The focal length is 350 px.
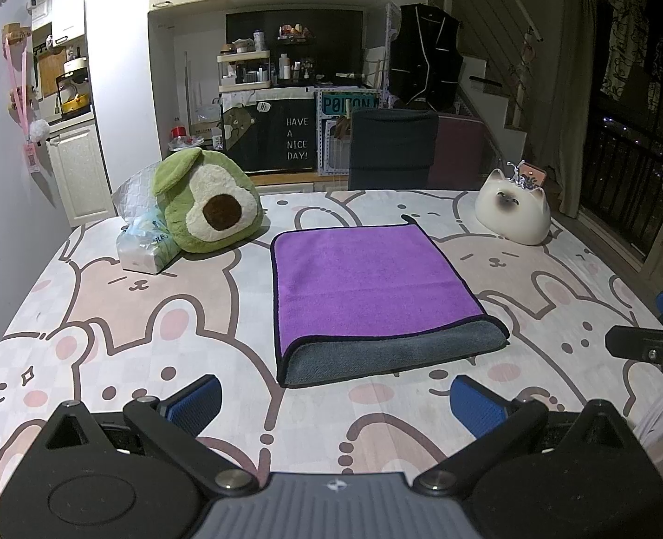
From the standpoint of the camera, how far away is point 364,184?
4.608ft

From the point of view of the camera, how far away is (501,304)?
1.537ft

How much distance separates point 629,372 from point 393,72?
6.459 ft

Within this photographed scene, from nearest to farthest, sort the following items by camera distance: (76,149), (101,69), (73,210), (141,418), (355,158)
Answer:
1. (141,418)
2. (355,158)
3. (101,69)
4. (76,149)
5. (73,210)

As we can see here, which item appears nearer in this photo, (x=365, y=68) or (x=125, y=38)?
(x=125, y=38)

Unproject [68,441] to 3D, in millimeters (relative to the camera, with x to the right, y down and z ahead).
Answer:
(-75, 47, 68)

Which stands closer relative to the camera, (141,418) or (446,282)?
(141,418)

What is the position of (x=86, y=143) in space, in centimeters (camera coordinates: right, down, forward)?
(-160.7, -86.8, 175.3)

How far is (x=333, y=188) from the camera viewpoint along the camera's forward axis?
87.62 inches

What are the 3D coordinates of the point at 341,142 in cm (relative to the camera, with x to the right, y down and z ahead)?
(6.3, -80.2, 208.4)

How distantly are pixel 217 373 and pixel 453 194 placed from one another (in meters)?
0.677

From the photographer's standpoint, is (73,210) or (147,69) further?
(73,210)

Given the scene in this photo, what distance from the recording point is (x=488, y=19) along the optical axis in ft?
5.504

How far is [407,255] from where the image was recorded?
1.835 feet

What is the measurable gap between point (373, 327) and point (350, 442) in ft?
0.517

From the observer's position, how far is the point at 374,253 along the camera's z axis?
0.560 meters

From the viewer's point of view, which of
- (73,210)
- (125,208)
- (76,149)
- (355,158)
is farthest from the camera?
(73,210)

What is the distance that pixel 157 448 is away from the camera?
6.6 centimetres

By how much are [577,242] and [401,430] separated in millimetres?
632

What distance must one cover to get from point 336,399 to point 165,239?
1.208 ft

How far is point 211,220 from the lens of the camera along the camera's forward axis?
0.528 metres

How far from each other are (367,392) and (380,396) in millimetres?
15

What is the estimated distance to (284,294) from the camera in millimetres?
468
